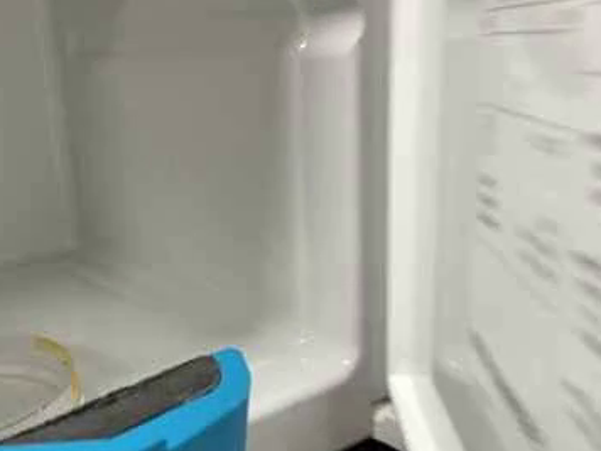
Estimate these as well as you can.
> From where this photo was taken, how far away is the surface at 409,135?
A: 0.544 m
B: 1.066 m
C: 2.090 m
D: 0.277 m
D
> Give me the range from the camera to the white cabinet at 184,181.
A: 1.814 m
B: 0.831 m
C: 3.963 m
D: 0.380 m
D
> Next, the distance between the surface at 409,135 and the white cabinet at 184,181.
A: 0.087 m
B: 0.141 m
B
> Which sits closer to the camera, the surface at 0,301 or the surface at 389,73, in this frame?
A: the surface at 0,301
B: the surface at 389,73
B
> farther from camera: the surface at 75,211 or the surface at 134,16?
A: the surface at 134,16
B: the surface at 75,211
B
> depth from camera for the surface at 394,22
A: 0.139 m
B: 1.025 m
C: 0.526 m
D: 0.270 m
D
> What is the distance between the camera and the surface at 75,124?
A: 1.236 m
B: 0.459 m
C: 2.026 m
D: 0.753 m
B
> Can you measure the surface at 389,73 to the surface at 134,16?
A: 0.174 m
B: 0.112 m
A
